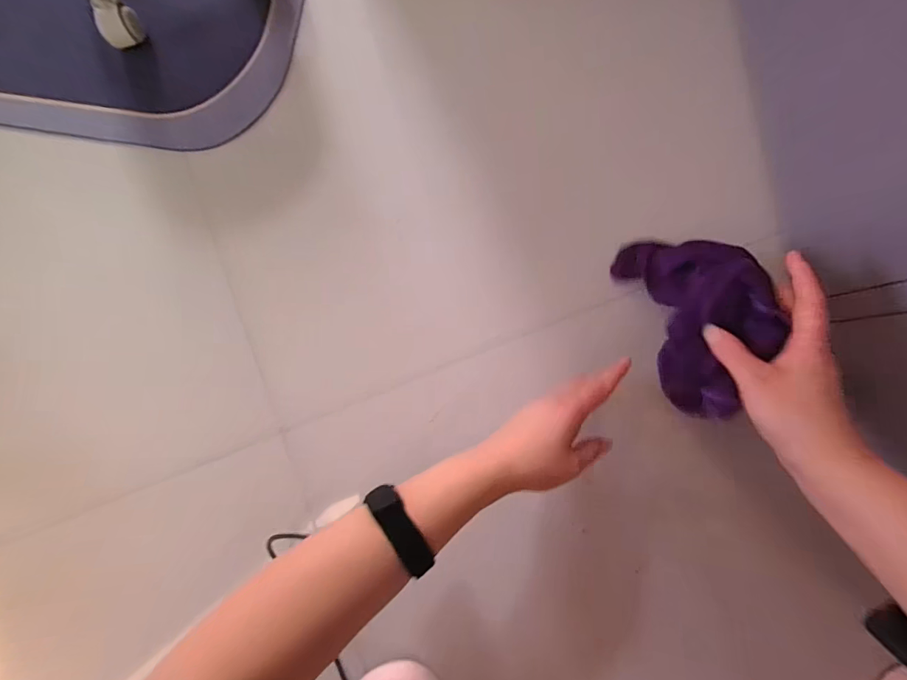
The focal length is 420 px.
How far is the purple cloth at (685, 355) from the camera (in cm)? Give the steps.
Endpoints: (646, 239), (728, 419)
Actual size ~ 18.3 cm
Size in the image = sqrt((728 - 646)**2 + (419 - 239)**2) = 198 px
Depth = focal length * actual size / size in the image = 420 * 18.3 / 198 = 38.8 cm
